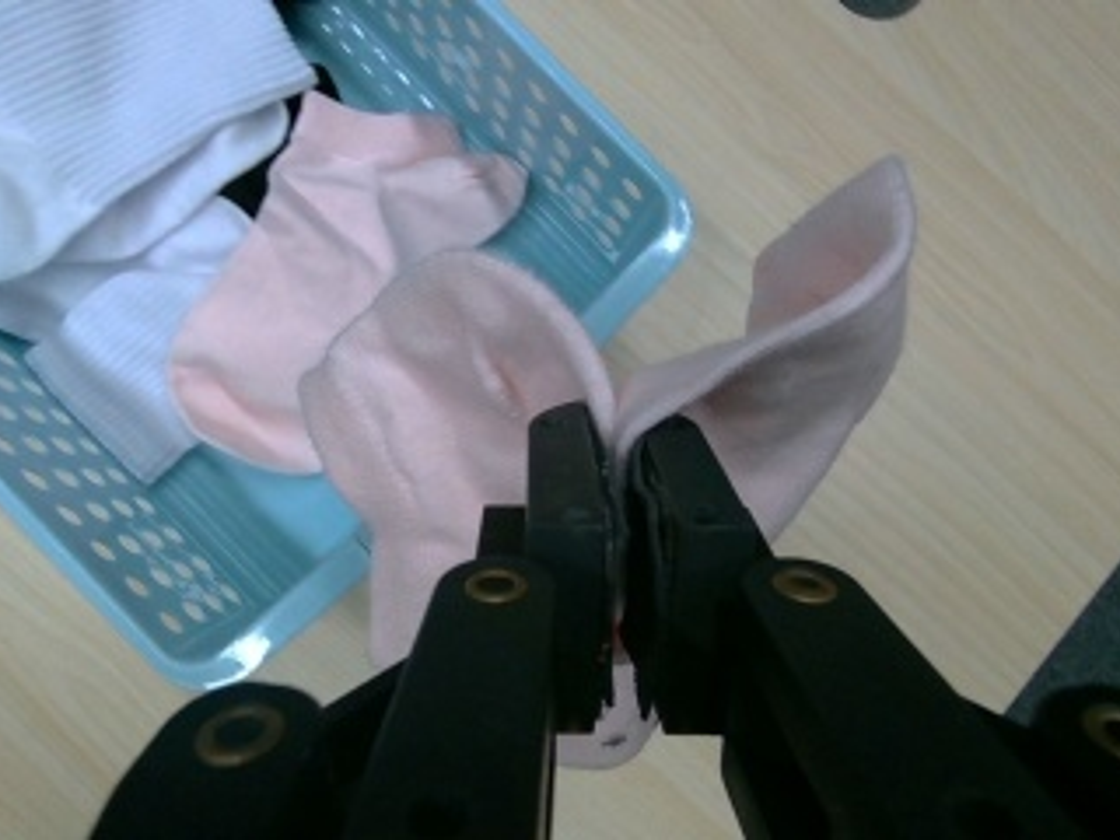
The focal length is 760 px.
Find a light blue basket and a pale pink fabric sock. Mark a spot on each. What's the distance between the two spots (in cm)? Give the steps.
Light blue basket: pixel (215, 554), depth ≈ 28.9 cm
Pale pink fabric sock: pixel (386, 197), depth ≈ 28.4 cm
Difference in the image plane ≈ 15.0 cm
Depth difference = 28.9 - 28.4 = 0.5 cm
Distance = √(difference in the image plane² + depth difference²) = √(15.0² + 0.5²) = 15.0 cm
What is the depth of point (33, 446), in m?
0.243
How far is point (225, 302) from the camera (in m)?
0.273
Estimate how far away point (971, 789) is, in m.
0.048
